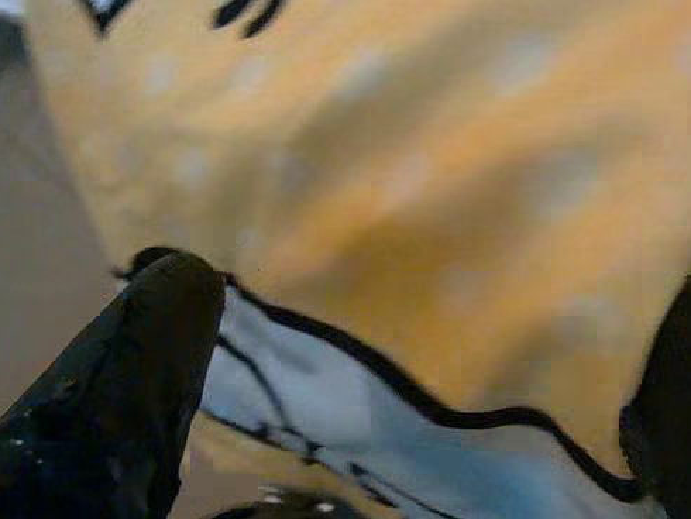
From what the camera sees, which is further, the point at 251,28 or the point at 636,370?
the point at 251,28

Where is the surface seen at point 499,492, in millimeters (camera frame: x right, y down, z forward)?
(35, 53, 130)

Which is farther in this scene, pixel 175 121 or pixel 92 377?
pixel 175 121

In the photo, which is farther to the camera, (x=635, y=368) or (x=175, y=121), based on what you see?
(x=175, y=121)

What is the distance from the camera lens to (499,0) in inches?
3.69

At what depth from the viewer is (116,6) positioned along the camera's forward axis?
155 mm

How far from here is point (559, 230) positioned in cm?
8.8

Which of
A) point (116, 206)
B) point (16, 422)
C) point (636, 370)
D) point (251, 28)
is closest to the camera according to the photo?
point (16, 422)

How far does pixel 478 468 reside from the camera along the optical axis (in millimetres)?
127

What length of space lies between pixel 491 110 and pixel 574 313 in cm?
3.6

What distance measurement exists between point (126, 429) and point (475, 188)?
0.065 meters

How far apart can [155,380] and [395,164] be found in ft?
0.189

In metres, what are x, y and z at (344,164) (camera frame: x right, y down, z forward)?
(0.000, -0.019, 0.114)

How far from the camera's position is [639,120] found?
0.080m

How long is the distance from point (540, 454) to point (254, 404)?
109mm

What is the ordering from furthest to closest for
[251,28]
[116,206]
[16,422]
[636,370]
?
[116,206]
[251,28]
[636,370]
[16,422]

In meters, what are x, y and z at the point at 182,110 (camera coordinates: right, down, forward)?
(-0.041, -0.038, 0.146)

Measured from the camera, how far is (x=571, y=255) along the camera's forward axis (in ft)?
0.285

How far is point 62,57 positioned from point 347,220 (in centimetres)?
12.0

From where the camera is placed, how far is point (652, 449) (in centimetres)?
8.0

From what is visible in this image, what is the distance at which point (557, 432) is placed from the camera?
10.0 centimetres

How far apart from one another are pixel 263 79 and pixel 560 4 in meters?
0.066

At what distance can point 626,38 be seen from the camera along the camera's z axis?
0.082 m
